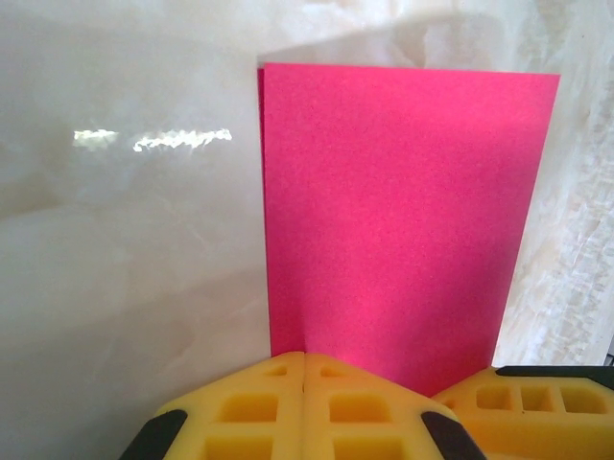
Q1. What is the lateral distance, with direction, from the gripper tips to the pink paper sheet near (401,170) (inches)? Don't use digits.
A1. right: one inch

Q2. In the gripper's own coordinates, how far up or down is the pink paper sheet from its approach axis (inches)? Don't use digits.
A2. up: two inches

